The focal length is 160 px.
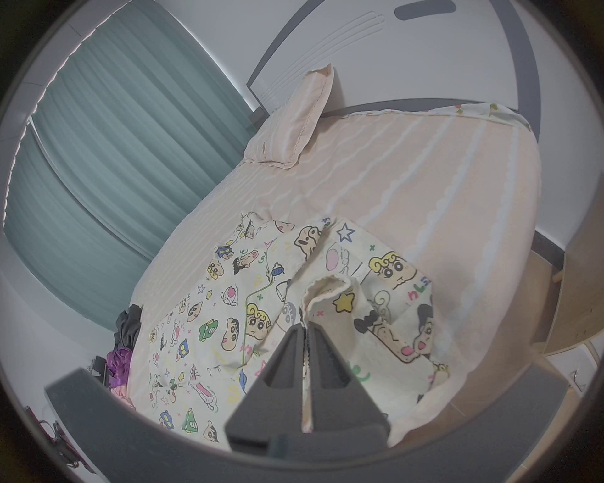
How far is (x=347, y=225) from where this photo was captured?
8.12 inches

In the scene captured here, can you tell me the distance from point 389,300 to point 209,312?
30.2 cm

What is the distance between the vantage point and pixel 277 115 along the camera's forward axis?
72.9cm

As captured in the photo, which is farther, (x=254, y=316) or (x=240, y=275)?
(x=240, y=275)

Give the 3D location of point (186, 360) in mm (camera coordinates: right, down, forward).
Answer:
(-221, 228, 228)

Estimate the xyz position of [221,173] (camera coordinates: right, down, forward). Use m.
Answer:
(-0.762, -0.651, 1.389)

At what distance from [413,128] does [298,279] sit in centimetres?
41.7

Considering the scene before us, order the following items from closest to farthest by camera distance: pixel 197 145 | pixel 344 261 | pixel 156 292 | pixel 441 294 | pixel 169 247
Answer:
pixel 441 294 → pixel 344 261 → pixel 156 292 → pixel 169 247 → pixel 197 145

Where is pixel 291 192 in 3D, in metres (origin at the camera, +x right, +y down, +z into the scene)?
(-0.025, -0.115, 0.373)

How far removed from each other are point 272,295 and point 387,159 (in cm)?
31.4

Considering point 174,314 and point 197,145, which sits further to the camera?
point 197,145

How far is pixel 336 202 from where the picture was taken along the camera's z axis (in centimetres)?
26.9

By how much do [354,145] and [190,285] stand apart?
0.57 metres

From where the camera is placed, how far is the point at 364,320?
0.371 feet

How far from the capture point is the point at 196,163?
1219mm

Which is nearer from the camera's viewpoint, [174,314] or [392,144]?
[392,144]

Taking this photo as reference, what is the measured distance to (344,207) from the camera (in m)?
0.25

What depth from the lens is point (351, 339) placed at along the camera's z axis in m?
0.11

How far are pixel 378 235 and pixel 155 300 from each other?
2.660 feet

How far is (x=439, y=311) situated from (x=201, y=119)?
180.9 cm

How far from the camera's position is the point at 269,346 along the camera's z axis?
0.579 ft

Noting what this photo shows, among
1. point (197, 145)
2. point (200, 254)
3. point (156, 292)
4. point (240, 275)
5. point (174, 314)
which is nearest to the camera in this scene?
point (240, 275)

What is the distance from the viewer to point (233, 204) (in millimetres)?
561
